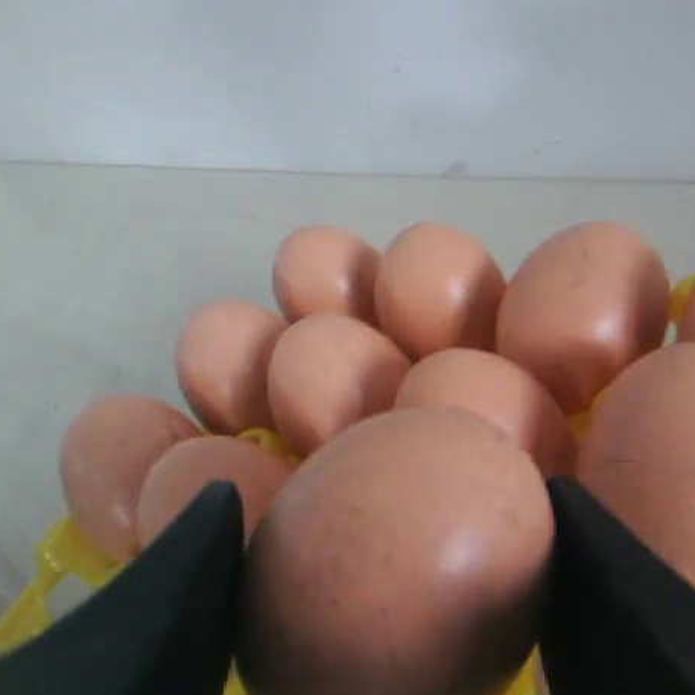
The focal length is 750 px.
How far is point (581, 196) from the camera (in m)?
0.350
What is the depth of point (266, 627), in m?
0.094
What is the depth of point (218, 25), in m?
0.467
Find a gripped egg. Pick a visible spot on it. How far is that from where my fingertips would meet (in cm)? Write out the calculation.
Where the fingertips would meet: at (391, 533), depth ≈ 12.0 cm
Gripped egg: at (394, 572), depth ≈ 8.9 cm
Ahead = object depth - fingertip depth = 8.9 - 12.0 = -3.1 cm
Right of the fingertips ≈ 0.1 cm
Down from the fingertips ≈ -0.4 cm
Total distance = √(ahead² + right² + down²) = √((-3.1)² + 0.1² + (-0.4)²) = 3.1 cm
